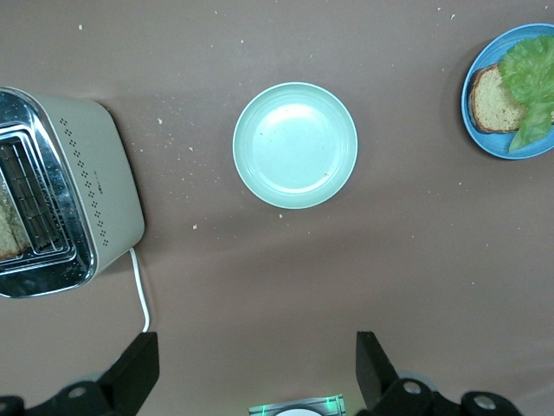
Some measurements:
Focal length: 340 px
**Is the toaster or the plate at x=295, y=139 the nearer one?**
toaster

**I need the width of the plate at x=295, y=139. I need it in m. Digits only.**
0.198

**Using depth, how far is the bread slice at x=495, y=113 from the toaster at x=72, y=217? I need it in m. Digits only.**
0.625

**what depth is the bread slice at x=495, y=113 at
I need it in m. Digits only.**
0.526

